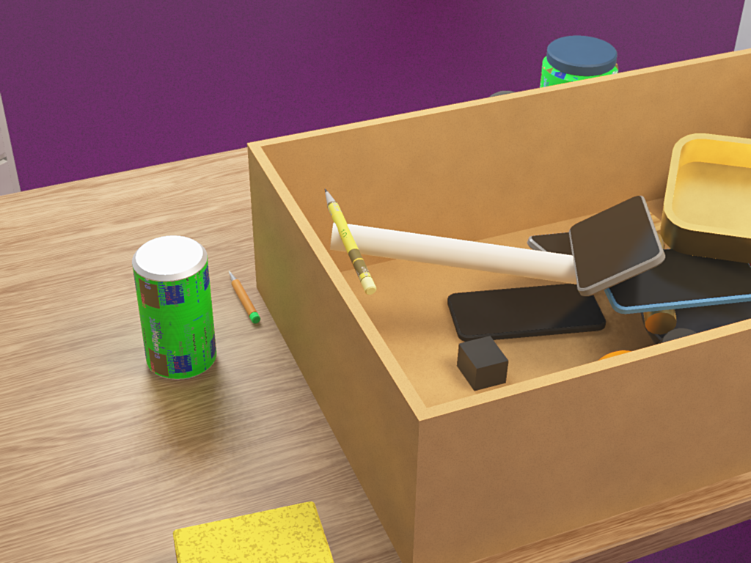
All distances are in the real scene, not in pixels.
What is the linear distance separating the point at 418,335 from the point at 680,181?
0.946 ft

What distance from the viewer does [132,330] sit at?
1123mm

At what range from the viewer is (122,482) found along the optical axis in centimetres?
96.3

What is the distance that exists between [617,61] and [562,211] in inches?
81.13

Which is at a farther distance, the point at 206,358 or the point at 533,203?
the point at 533,203

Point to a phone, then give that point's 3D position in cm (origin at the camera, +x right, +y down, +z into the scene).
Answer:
(683, 284), at (27.0, 0.3, 100.8)

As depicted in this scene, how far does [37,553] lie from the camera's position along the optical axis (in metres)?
0.902

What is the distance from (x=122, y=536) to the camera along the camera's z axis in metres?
0.917

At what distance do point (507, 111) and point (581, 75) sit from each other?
20.9 centimetres

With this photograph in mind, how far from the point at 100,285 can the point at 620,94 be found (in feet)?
1.884

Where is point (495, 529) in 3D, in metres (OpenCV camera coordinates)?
(0.092, 0.191, 0.887)

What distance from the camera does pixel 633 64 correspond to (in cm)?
319.0

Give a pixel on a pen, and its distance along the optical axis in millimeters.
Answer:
[350, 245], 1005 millimeters

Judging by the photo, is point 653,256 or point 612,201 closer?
point 653,256

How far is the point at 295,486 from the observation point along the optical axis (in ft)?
3.154

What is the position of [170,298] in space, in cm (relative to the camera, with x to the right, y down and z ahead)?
(-17.9, 1.5, 100.3)

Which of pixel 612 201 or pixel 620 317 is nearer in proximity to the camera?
pixel 620 317

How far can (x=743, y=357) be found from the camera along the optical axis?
0.882 metres

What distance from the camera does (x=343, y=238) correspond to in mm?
1014
